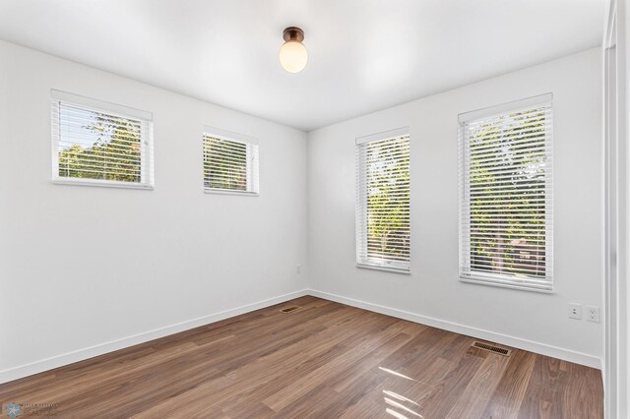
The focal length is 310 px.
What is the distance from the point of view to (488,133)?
311 centimetres

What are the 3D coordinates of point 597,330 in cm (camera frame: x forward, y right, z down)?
(249, 228, 98)

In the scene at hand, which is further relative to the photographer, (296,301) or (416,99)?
(296,301)

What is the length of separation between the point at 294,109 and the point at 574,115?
2.83 m

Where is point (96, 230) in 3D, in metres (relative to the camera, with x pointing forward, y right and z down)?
(2.81, -1.99, 0.19)

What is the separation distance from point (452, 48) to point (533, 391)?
2671 millimetres

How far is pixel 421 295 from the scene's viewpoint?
11.7 feet

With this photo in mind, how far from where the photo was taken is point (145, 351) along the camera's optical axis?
9.47ft

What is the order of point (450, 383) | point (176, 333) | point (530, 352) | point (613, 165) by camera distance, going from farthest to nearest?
point (176, 333), point (530, 352), point (450, 383), point (613, 165)

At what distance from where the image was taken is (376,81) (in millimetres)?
3123

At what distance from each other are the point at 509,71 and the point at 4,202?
14.6ft

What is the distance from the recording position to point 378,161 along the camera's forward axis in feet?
13.4

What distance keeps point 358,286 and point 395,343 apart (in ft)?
4.07

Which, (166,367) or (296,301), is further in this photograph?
(296,301)

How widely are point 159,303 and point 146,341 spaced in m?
0.38

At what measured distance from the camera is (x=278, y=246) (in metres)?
4.47

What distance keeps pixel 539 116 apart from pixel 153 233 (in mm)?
3899

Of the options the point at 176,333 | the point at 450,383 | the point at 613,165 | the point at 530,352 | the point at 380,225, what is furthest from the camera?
the point at 380,225

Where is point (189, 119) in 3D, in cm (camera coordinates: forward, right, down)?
(350, -142, -102)

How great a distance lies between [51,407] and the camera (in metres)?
2.05

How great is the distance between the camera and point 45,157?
2.55 metres

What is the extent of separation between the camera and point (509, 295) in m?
2.93
